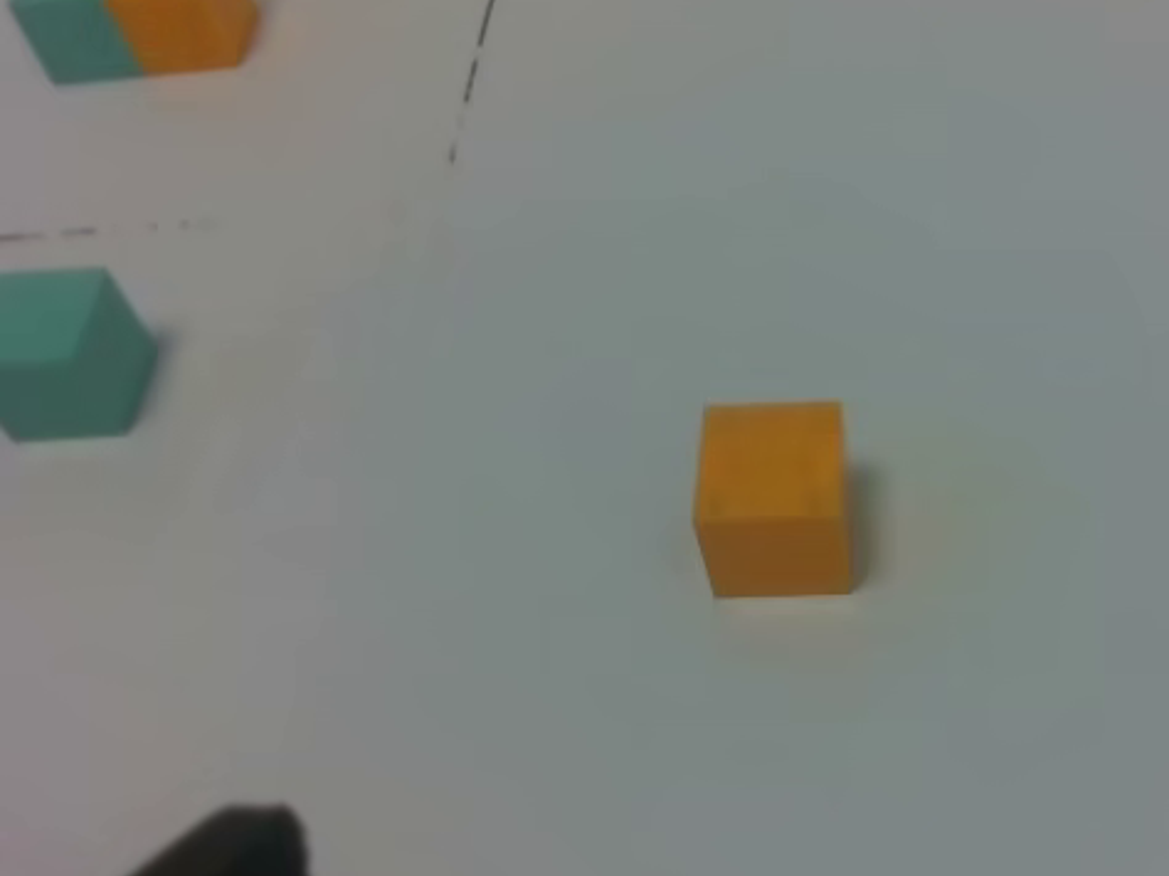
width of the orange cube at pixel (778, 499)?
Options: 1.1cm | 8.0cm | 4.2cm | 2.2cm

4.2cm

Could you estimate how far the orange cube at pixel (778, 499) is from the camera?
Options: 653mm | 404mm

404mm

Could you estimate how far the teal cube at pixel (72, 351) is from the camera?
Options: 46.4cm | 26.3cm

46.4cm

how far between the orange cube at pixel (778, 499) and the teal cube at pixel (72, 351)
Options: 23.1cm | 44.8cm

23.1cm

